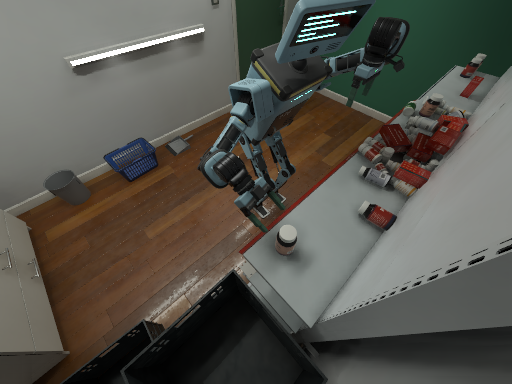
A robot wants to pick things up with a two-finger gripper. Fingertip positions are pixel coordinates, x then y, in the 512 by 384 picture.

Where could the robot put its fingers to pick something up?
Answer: [[274, 234], [298, 242]]

